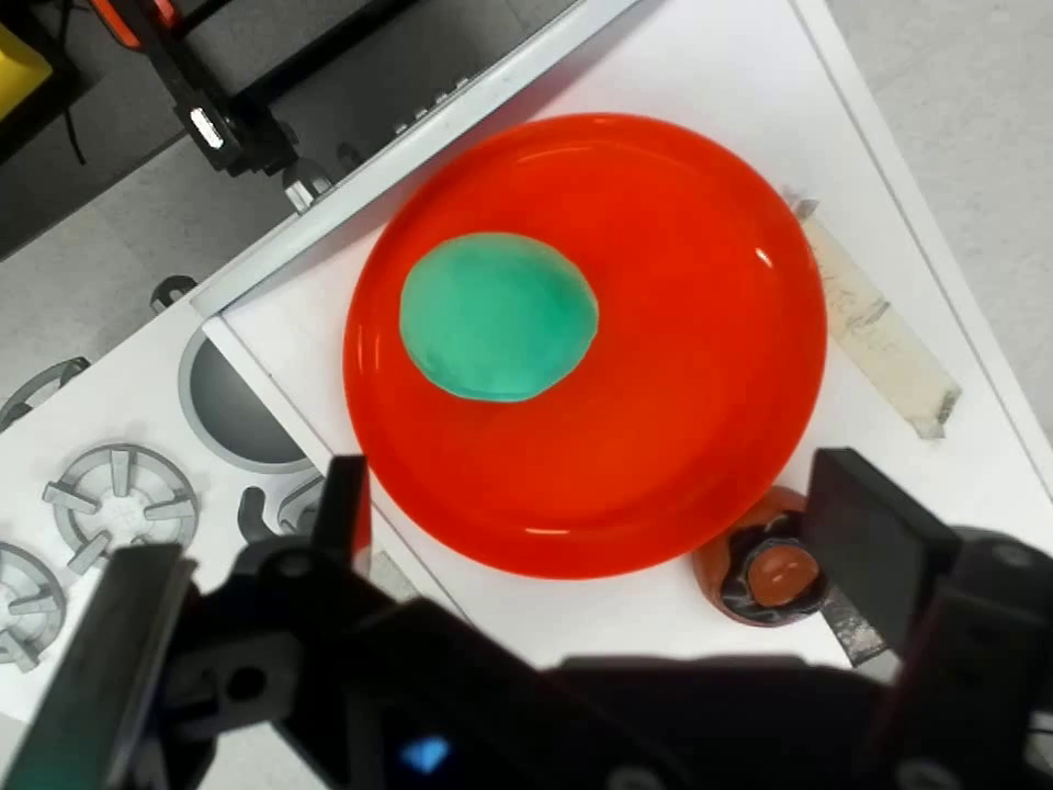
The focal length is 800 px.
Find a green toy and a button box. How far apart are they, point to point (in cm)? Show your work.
Green toy: at (498, 317), depth ≈ 26.1 cm
Button box: at (2, 83), depth ≈ 34.3 cm
Gap in the image plane ≈ 23.2 cm
Depth gap = 34.3 - 26.1 = 8.2 cm
Straight-line distance = √(gap in the image plane² + depth gap²) = √(23.2² + 8.2²) = 24.6 cm
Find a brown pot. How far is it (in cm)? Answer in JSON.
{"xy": [776, 576], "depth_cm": 32.9}
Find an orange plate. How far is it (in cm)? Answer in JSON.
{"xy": [677, 439], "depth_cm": 33.1}
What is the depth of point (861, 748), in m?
0.082
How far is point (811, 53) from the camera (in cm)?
28.7
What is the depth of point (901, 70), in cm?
104.6
